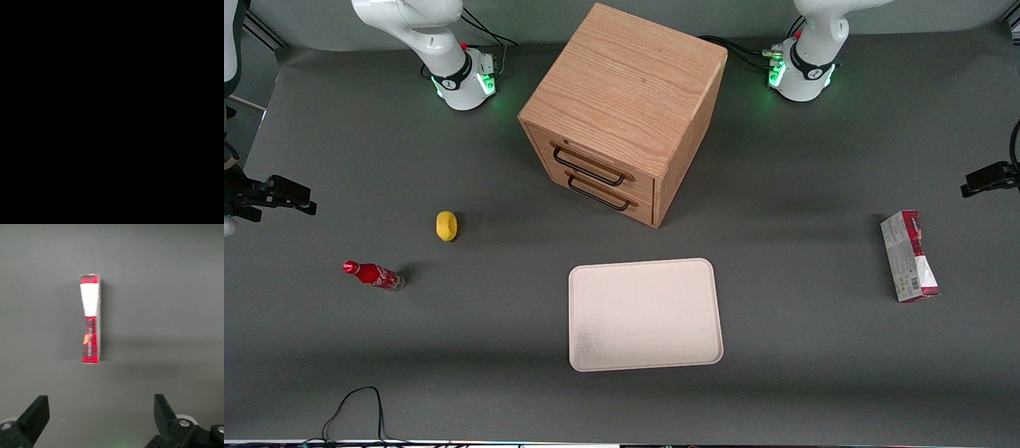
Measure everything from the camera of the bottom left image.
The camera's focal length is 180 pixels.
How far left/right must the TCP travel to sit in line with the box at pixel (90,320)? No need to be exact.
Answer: left by 40 mm
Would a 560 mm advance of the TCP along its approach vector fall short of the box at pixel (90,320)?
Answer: no
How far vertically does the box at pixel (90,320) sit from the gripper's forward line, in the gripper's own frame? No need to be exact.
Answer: up by 51 mm
